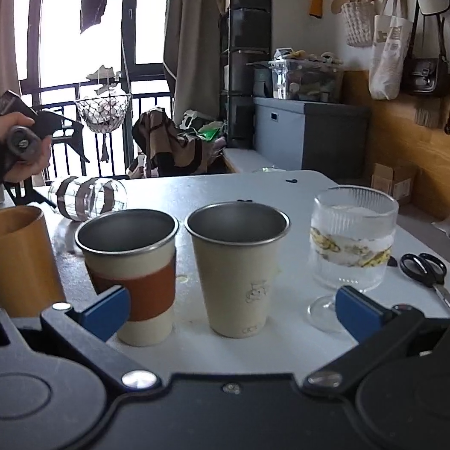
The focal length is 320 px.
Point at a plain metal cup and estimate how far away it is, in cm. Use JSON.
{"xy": [238, 265], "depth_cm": 22.4}
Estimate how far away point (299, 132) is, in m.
1.38
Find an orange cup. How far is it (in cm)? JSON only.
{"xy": [14, 257], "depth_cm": 19.1}
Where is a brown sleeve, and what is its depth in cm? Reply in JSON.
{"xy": [154, 293], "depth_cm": 22.8}
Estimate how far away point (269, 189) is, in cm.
64.5
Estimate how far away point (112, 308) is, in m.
0.11
